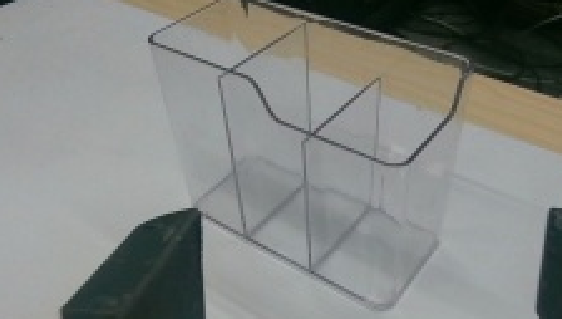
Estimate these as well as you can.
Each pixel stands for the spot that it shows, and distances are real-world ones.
Prompt: Please estimate how far the spot at (136,277) lies from the spot at (174,59).
Response: The Euclidean distance from the spot at (136,277) to the spot at (174,59) measures 173 mm.

Prompt: Please identify which of the spot at (219,154) and the spot at (136,277) is nearest the camera.
Response: Between the spot at (219,154) and the spot at (136,277), the one closer to the camera is the spot at (136,277).

Prompt: depth from camera for the spot at (174,59)
Response: The distance between the lens and the spot at (174,59) is 236 mm.

Prompt: Distance between the spot at (159,305) and the spot at (472,3) please
Response: The distance from the spot at (159,305) to the spot at (472,3) is 1837 mm.

Prompt: What distance is the spot at (417,259) from the camera at?
Response: Looking through the camera, the spot at (417,259) is about 247 mm away.

Prompt: Depth order question: does the spot at (247,290) come after the spot at (159,305) going away from the camera? Write 1 for yes and 0 for no.
Response: 1

